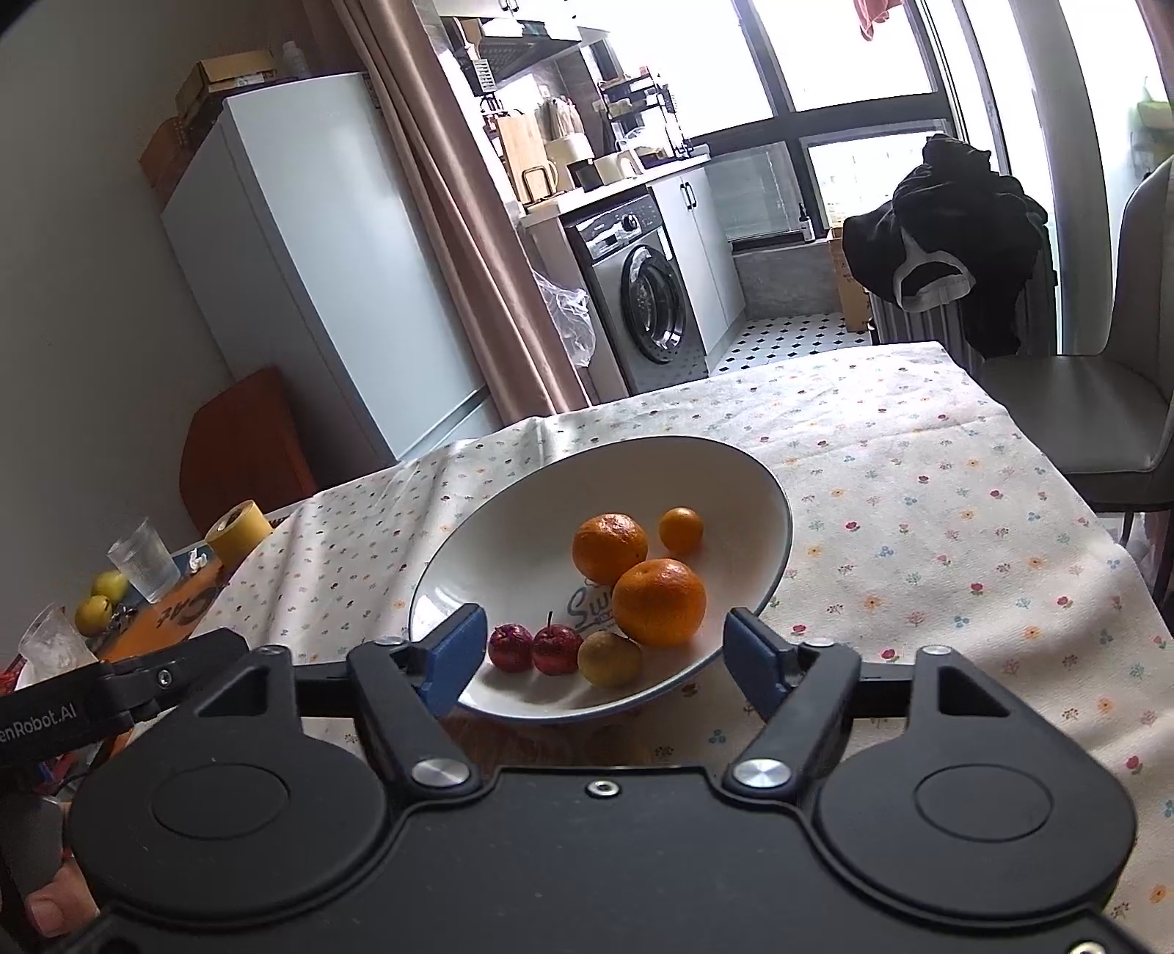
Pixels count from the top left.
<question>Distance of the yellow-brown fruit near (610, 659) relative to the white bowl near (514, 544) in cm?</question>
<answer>approx 13.0 cm</answer>
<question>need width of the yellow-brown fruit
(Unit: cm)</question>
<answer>2.9 cm or so.</answer>
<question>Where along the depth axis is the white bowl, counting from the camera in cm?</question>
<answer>The depth is 33.8 cm.</answer>
